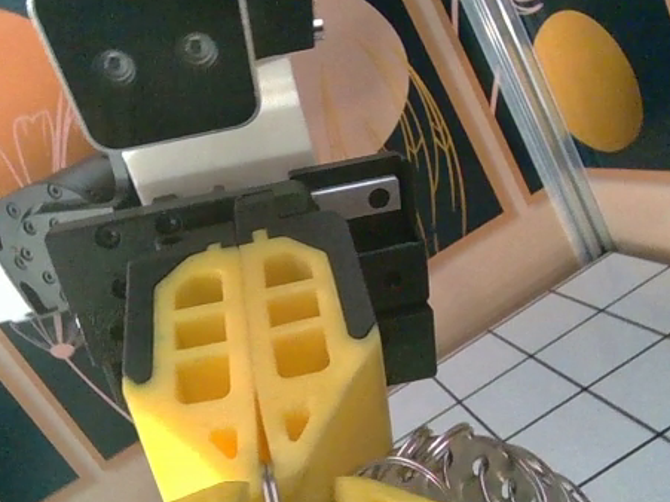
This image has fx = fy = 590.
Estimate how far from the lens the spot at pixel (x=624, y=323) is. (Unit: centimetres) approx. 67.7 centimetres
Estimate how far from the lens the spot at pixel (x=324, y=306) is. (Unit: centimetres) approx. 11.8 centimetres
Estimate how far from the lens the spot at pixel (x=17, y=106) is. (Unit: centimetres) approx. 67.6 centimetres
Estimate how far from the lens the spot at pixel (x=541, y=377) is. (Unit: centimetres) approx. 66.1 centimetres
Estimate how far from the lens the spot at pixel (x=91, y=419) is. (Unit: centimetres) approx. 75.8 centimetres
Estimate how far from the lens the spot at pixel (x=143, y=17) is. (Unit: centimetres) approx. 11.9 centimetres
